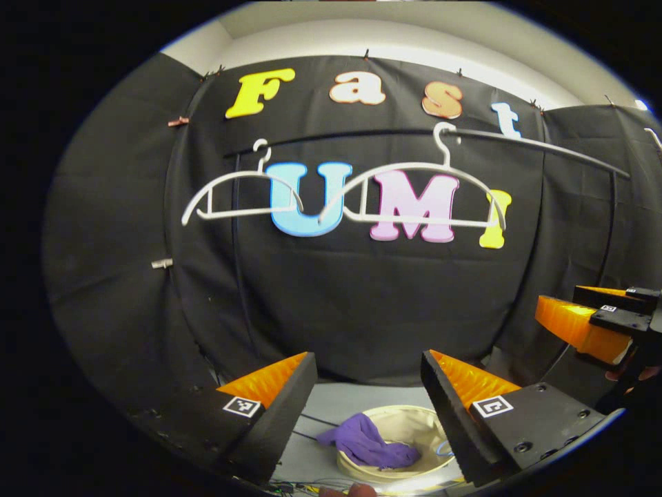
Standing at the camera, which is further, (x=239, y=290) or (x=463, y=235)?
(x=463, y=235)

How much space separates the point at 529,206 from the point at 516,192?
124 millimetres

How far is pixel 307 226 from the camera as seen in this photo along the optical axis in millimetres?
812

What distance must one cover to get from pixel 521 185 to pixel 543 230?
28.7cm

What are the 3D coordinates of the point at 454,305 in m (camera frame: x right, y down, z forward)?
(0.540, 0.290, 0.833)

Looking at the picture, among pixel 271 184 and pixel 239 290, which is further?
pixel 271 184

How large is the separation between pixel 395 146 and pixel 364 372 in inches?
46.71

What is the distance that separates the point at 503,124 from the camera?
66.6cm

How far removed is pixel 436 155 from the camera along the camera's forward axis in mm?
748

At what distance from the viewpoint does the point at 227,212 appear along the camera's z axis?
1.293ft

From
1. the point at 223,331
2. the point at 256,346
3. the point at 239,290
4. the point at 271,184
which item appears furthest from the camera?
the point at 223,331

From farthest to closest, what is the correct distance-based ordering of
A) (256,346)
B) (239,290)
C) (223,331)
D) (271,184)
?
(223,331) → (271,184) → (256,346) → (239,290)

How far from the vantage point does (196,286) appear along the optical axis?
886 millimetres

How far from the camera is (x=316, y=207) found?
80.8 centimetres

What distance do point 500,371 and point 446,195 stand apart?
119.3cm

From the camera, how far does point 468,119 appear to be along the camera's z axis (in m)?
0.698

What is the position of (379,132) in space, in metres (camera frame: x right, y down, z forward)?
(0.076, -0.230, 0.329)

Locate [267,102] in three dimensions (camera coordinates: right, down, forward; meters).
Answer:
(-0.306, -0.700, 0.722)

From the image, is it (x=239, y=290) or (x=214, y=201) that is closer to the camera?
(x=239, y=290)

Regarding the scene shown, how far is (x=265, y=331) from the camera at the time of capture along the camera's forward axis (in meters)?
0.925

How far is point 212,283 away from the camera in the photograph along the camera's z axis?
89.3cm

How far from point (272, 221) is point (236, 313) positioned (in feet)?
1.674

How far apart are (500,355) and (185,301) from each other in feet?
5.646
